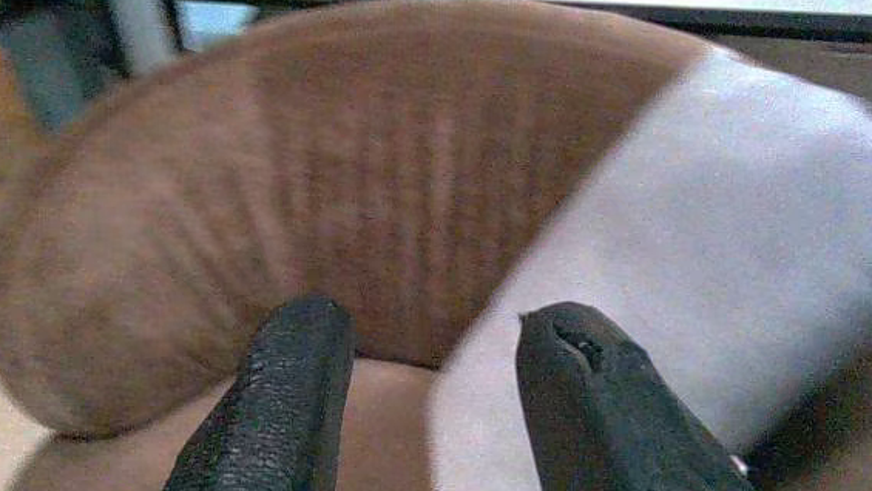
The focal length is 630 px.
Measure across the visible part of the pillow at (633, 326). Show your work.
True span ≈ 20.2 cm
Opposite edges: (545, 226), (742, 450)
Span in pixels = √((742 − 545)² + (450 − 226)²) = 298 px
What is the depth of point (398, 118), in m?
0.63
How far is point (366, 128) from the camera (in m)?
0.64
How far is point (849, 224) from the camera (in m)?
0.30
